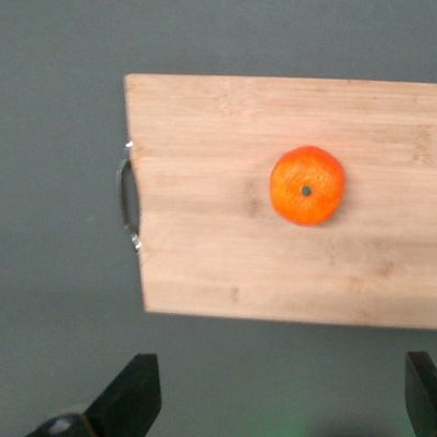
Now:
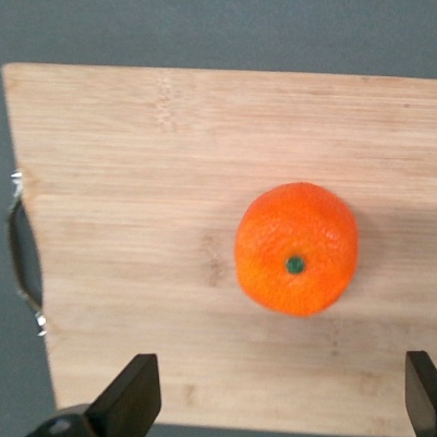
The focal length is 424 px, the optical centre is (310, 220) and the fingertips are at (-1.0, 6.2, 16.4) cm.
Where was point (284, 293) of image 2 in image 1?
[299, 208]
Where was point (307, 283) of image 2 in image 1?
[313, 202]
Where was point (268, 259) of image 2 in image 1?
[290, 187]
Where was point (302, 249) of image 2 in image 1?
[310, 181]
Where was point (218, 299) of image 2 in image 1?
[255, 226]
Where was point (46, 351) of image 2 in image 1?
[139, 264]
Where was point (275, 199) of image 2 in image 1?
[294, 154]
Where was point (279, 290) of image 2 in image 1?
[296, 206]
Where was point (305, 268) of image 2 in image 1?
[312, 192]
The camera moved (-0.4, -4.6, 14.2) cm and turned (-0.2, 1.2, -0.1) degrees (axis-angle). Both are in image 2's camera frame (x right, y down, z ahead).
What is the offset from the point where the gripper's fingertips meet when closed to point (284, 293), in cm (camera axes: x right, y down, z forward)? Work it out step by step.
In image 1: (299, 208)
Lens distortion: small
Without the rotation = (299, 208) rotated by (0.2, -1.2, 0.1) degrees = (290, 206)
Parallax in y = 206 − 293 = -87 px
Pixels from centre = 206 − 220 = -14 px
Depth = (focal length × move down − pixels from centre × move ahead) / parallax = (424 × (-4.6) − (-14) × 14.2) / (-87) = (-1950.4 − (-198.8)) / (-87) = -1751.6 / (-87) = 20.1 cm
Right of the camera = (x − centre x) × depth / focal length = (284 − 310) × 20.1 / 424 = -1.2 cm
Down from the camera = (y − centre y) × depth / focal length = (293 − 220) × 20.1 / 424 = 3.5 cm
From the fingertips = (right, down, depth) − fingertips = (-1.2, 3.5, 20.1) − (-1.0, 6.2, 16.4) = (-0.2, -2.7, 3.7) cm
Between the fingers? no
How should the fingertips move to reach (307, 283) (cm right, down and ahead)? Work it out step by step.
In image 1: (313, 202)
Lens distortion: small
Without the rotation = (313, 202) rotated by (0.2, -1.2, 0.1) degrees = (304, 201)
Parallax in y = 201 − 283 = -82 px
Pixels from centre = 201 − 220 = -19 px
Depth = (focal length × move down − pixels from centre × move ahead) / parallax = (424 × (-4.6) − (-19) × 14.2) / (-82) = (-1950.4 − (-269.8)) / (-82) = -1680.6 / (-82) = 20.5 cm
Right of the camera = (x − centre x) × depth / focal length = (307 − 310) × 20.5 / 424 = -0.1 cm
Down from the camera = (y − centre y) × depth / focal length = (283 − 220) × 20.5 / 424 = 3.0 cm
From the fingertips = (right, down, depth) − fingertips = (-0.1, 3.0, 20.5) − (-1.0, 6.2, 16.4) = (0.9, -3.2, 4.1) cm
Between the fingers? no
